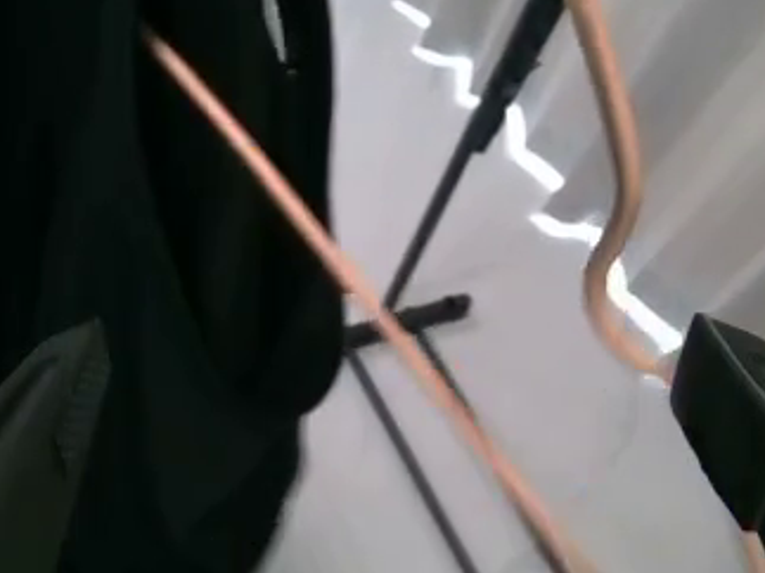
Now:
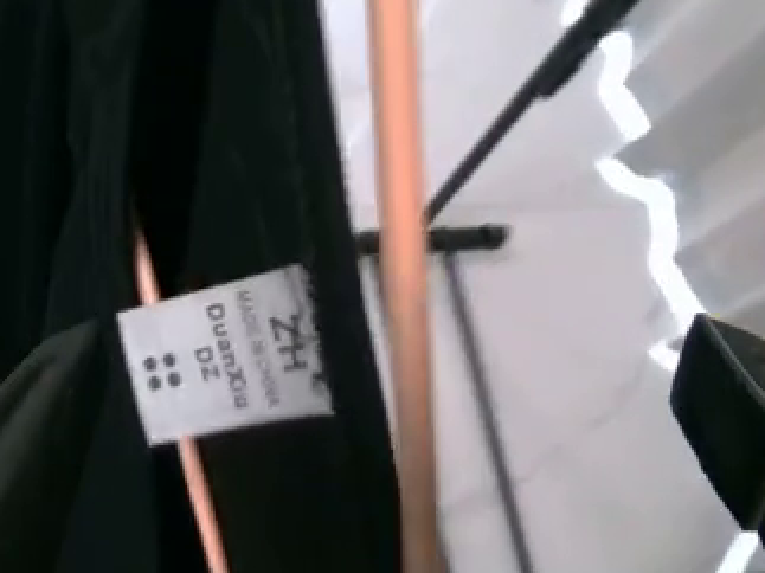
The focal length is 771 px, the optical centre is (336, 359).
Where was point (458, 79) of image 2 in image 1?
[379, 173]
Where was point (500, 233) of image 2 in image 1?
[463, 301]
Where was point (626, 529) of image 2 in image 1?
[675, 559]
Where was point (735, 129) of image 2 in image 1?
[647, 154]
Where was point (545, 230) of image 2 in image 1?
[501, 293]
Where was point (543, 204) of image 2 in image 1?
[492, 267]
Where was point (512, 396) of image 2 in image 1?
[522, 455]
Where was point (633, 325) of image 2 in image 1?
[613, 358]
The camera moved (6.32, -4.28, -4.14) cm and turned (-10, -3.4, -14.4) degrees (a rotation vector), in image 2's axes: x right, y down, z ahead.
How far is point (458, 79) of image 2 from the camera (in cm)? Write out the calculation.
Match in image 1: (379, 173)
Lens distortion: small
With the camera's turn undone = (379, 173) rotated by (10, 3.4, 14.4) degrees = (494, 46)
Shift in x = 494 - 458 = 36 px
Pixels from centre = 494 - 336 = 158 px
Depth = (focal length · move right - pixels from centre · move ahead) / shift = (771 · 6.32 - 158 · (-4.14)) / 36 = (4872.72 - (-654.12)) / 36 = 5526.84 / 36 = 153.5 cm
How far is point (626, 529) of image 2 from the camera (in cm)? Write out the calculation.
Match in image 1: (675, 559)
Lens distortion: small
With the camera's turn undone = (675, 559) rotated by (10, 3.4, 14.4) degrees = (673, 507)
Shift in x = 673 - 626 = 47 px
Pixels from centre = 673 - 336 = 337 px
Depth = (focal length · move right - pixels from centre · move ahead) / shift = (771 · 6.32 - 337 · (-4.14)) / 47 = (4872.72 - (-1395.18)) / 47 = 6267.9 / 47 = 133.4 cm
